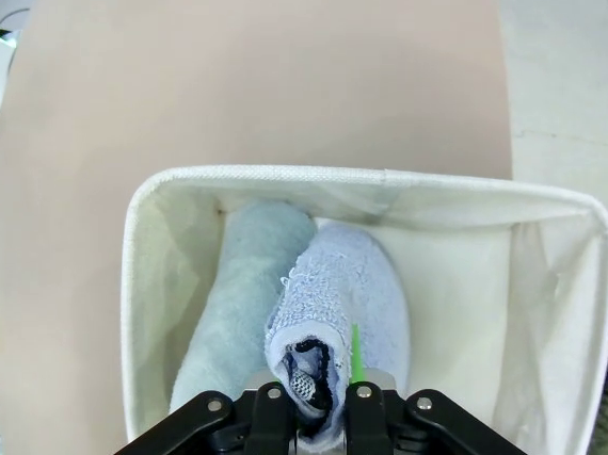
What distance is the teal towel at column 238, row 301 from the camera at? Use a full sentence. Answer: The estimated depth of the teal towel at column 238, row 301 from the camera is 23.8 cm.
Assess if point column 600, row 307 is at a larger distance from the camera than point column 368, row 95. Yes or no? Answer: No.
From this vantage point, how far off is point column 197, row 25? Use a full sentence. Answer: The scene depth at point column 197, row 25 is 35.9 cm.
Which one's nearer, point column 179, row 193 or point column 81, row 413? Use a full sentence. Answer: Depth-wise, of point column 179, row 193 and point column 81, row 413, the nearer is point column 179, row 193.
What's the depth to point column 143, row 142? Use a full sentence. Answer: The depth of point column 143, row 142 is 35.4 cm.
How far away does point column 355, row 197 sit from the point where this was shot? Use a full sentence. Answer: Looking through the camera, point column 355, row 197 is about 22.7 cm away.
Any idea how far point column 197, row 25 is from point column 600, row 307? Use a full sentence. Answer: The 3D distance between point column 197, row 25 and point column 600, row 307 comes to 42.8 cm.
